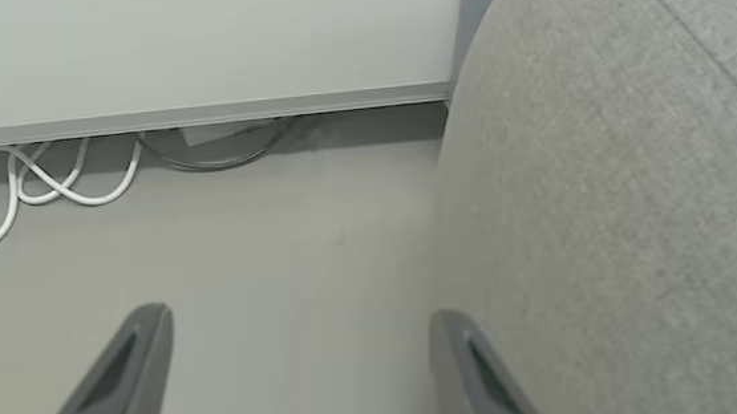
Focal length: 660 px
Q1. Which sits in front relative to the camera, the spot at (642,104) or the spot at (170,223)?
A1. the spot at (642,104)

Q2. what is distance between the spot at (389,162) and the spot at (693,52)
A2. approximately 20.3 inches

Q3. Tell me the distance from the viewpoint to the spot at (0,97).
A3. approximately 23.1 inches

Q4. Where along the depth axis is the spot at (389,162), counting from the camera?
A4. approximately 27.7 inches

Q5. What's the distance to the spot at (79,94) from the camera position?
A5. approximately 23.6 inches

